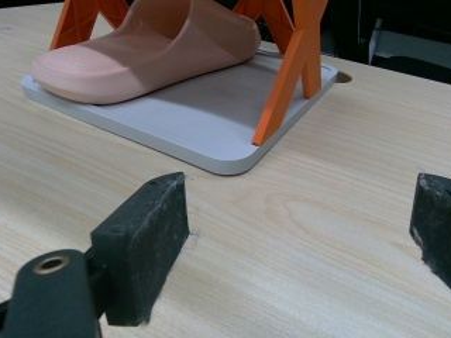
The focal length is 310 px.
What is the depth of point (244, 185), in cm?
21.1
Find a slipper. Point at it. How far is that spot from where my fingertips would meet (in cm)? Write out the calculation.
Where the fingertips would meet: pixel (295, 186), depth: about 11.2 cm
Slipper: pixel (179, 38), depth: about 29.5 cm
Ahead = object depth - fingertip depth = 29.5 - 11.2 = 18.3 cm
Right of the fingertips: about -9.8 cm
Down from the fingertips: about -13.2 cm
Total distance = sqrt(ahead^2 + right^2 + down^2) = sqrt(18.3^2 + (-9.8)^2 + (-13.2)^2) = 24.6 cm
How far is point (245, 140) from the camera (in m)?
0.235
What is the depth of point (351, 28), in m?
2.055
